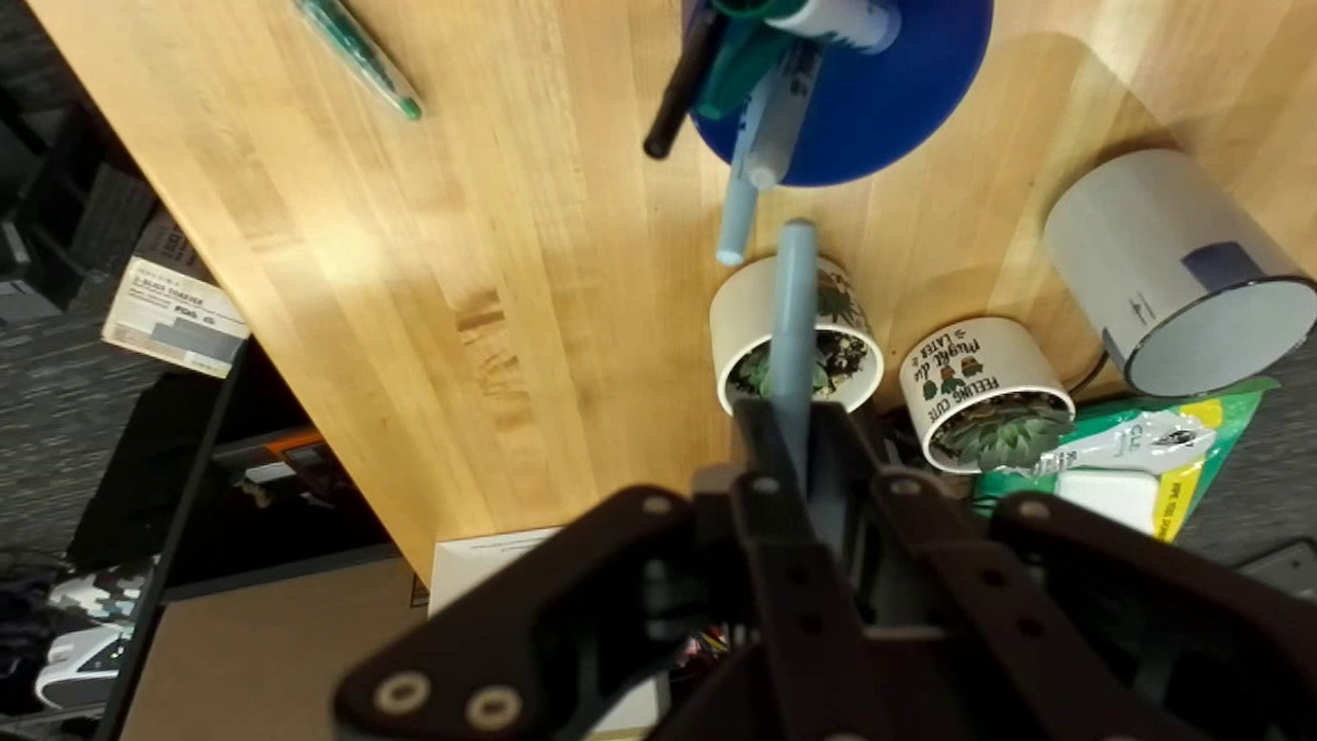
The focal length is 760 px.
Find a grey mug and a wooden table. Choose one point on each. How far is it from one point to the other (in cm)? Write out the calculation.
Grey mug: at (1147, 248), depth ≈ 30.1 cm
Wooden table: at (575, 431), depth ≈ 47.5 cm
Difference in the image plane ≈ 26.2 cm
Depth difference = 47.5 − 30.1 = 17.4 cm
Total distance = √(difference in the image plane² + depth difference²) = √(26.2² + 17.4²) = 31.5 cm
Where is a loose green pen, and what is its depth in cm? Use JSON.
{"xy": [361, 62], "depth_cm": 27.7}
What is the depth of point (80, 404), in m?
1.812
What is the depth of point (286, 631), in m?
1.045
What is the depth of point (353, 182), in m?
0.329
